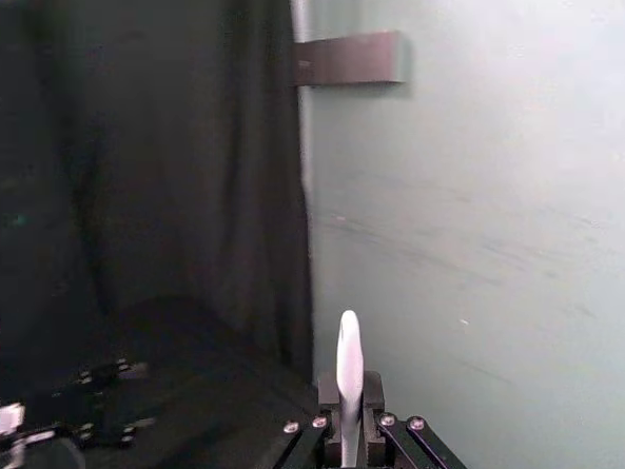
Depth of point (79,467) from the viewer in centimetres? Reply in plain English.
54.1 cm.
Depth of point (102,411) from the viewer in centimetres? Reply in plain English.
47.8 cm.
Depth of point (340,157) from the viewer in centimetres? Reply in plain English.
92.5 cm.
